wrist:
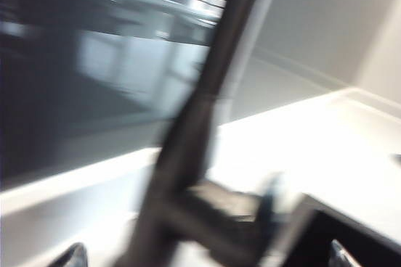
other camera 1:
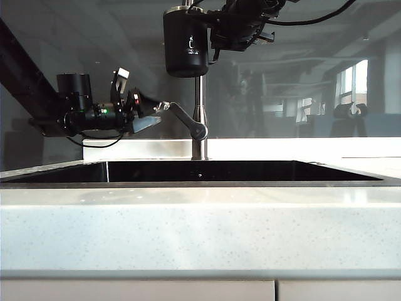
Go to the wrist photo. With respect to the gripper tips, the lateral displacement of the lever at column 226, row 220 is 0.2 cm to the right.
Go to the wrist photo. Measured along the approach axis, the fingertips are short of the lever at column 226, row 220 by 6.6 cm.
